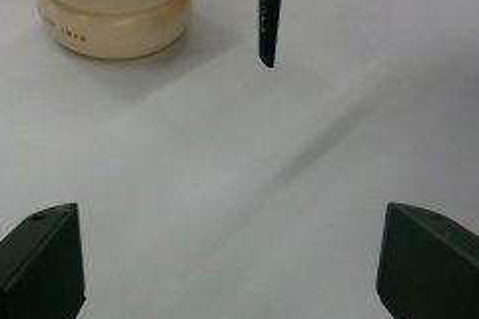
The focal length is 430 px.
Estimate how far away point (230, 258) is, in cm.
20.7
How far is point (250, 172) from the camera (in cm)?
24.1
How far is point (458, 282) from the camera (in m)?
0.077
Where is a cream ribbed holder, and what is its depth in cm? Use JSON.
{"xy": [114, 2], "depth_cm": 24.9}
